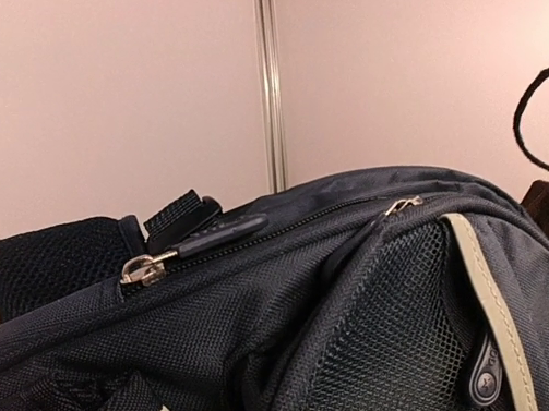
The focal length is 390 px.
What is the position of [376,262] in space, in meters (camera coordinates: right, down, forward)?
(0.027, 0.015, 0.098)

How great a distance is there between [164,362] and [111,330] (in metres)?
0.02

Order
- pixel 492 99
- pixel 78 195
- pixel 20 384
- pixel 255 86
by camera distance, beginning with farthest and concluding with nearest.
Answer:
pixel 255 86
pixel 492 99
pixel 78 195
pixel 20 384

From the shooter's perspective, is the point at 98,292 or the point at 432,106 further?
the point at 432,106

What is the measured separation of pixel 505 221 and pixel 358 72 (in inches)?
25.66

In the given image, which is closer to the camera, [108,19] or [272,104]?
[108,19]

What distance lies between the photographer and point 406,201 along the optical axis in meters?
0.11

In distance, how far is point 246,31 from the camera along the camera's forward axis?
739 millimetres

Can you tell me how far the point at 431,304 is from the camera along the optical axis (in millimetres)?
99

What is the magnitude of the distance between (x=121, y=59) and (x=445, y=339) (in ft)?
1.83

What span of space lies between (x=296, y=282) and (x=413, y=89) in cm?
64.2

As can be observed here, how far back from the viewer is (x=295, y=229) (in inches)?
4.26

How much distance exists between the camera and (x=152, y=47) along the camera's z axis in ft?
1.82

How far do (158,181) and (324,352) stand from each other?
0.54 m

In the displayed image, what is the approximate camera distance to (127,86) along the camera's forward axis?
0.53 metres

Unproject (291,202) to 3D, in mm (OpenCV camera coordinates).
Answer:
(5, -1, 117)

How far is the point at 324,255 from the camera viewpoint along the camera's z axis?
10.4cm

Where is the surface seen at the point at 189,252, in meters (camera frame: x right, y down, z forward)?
(-0.024, 0.013, 0.108)

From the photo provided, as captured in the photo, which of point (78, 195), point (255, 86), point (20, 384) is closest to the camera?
point (20, 384)

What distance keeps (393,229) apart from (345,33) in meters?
0.70

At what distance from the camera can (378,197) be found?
4.53 inches

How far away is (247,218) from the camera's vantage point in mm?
112

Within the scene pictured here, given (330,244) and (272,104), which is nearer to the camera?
(330,244)
